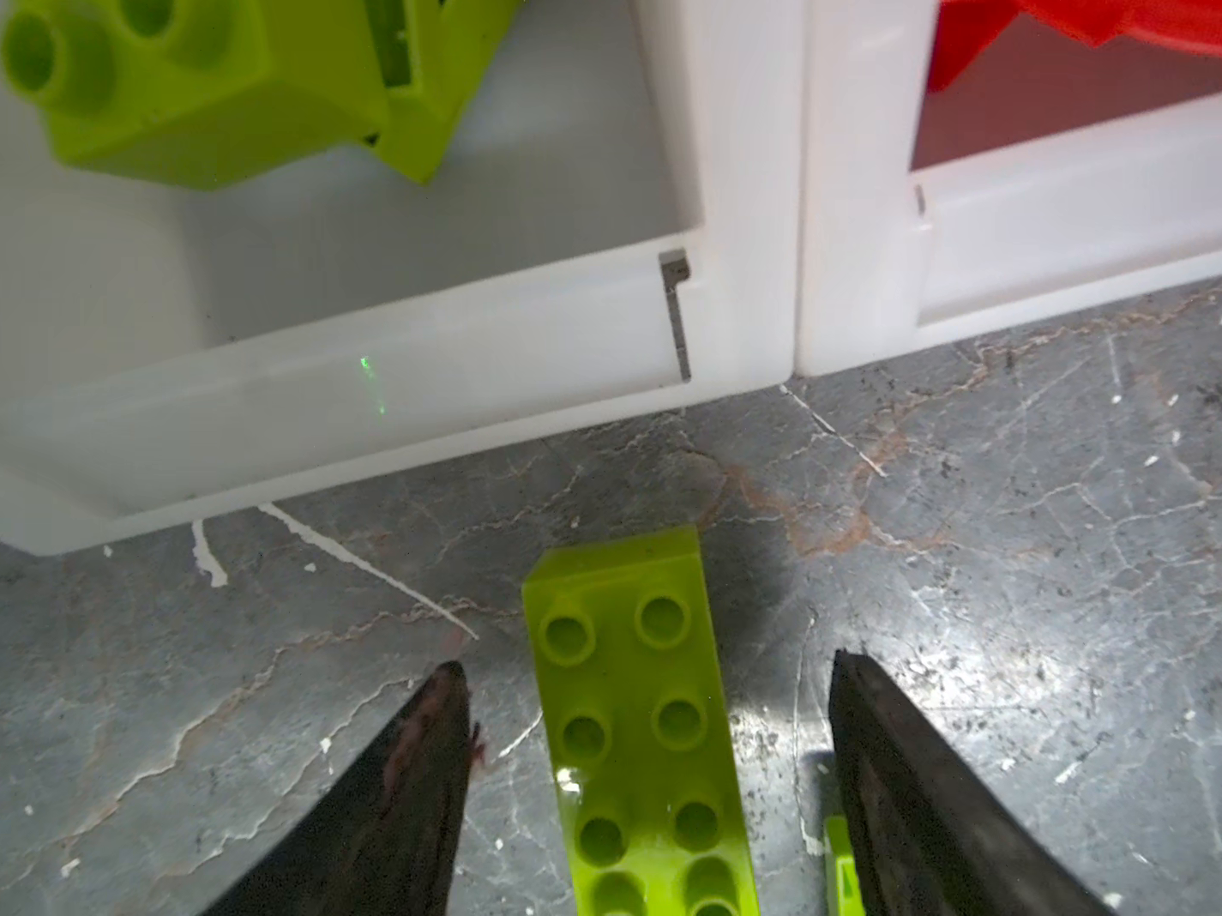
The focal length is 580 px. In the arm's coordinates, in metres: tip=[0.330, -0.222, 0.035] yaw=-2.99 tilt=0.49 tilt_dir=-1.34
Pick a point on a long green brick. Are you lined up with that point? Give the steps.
Long green brick: at (640, 734)
Where the gripper would land: (650, 702)
Error right in the picture ≈ -0.002 m
Error up in the picture ≈ -0.005 m
Picture right, in the arm's axes = (cos(yaw), sin(yaw)) = (cos(-2.99), sin(-2.99)) = (-0.989, -0.151)
Picture up, in the arm's axes = (-sin(yaw), cos(yaw)) = (0.151, -0.989)
Move = error right × picture right + error up × picture up = -0.002 × (-0.989, -0.151) + (-0.005) × (0.151, -0.989) = (0.001, 0.005) m
New position = tip + move = (0.330, -0.222) + (0.001, 0.005) = (0.331, -0.217) m
Length of the move = √(0.001² + 0.005²) = 0.005 m
Lined up (within 0.02 m)? 0.005 < 0.02, so yes
